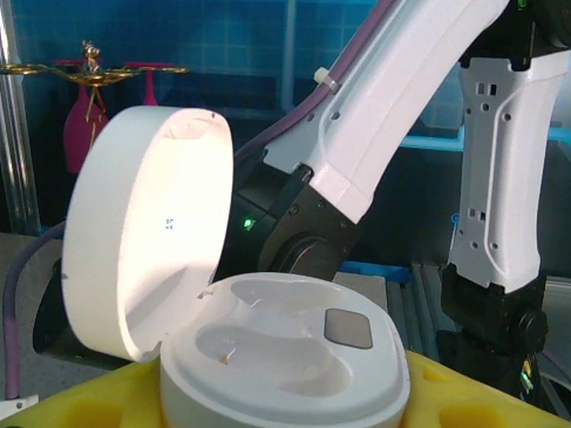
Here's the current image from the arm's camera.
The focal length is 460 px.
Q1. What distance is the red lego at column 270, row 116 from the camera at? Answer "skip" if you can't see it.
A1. skip

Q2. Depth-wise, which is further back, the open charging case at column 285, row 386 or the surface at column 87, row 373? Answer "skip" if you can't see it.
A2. The surface at column 87, row 373.

